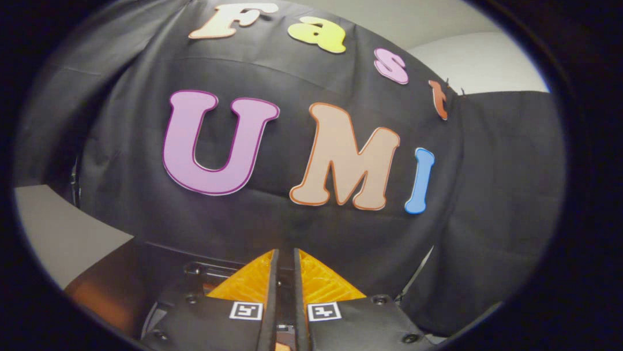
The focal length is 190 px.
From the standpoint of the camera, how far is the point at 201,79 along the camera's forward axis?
411 mm

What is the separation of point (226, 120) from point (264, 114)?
4.09 inches

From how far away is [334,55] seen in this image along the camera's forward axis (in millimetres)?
548

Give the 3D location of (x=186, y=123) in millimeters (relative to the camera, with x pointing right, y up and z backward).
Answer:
(-331, 164, -410)

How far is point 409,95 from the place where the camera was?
67.2 cm

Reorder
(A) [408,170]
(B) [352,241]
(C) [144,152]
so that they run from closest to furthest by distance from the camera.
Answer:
(C) [144,152] < (B) [352,241] < (A) [408,170]

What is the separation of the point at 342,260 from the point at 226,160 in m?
0.514

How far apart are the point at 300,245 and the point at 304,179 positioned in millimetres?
231

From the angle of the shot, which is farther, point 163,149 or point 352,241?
point 352,241

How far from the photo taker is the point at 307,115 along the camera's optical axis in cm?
50.4

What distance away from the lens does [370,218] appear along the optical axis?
0.599 m

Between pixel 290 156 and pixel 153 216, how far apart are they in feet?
1.501

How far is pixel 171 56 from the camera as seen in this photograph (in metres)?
0.365

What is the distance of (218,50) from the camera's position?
1.371ft

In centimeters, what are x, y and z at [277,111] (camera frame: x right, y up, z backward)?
(-8.4, 18.8, -44.9)

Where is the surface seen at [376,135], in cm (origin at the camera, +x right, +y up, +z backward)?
(21.0, 14.3, -56.6)

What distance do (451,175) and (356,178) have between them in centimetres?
65.0

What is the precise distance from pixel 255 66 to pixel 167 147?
1.210 ft

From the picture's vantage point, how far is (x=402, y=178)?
2.117 feet

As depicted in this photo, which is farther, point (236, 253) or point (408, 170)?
point (408, 170)

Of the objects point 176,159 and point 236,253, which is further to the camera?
point 236,253

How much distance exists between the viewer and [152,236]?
1.298 feet

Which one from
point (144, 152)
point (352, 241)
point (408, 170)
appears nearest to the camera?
point (144, 152)
